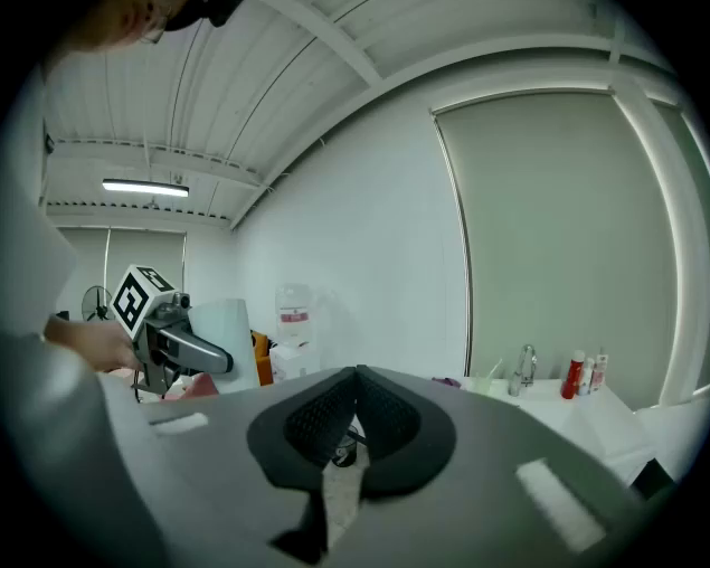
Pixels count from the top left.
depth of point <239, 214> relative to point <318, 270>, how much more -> 121 centimetres
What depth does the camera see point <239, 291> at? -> 284 centimetres
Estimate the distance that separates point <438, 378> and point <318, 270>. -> 113 centimetres
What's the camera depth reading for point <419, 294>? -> 85 centimetres
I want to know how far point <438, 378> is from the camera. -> 76 centimetres
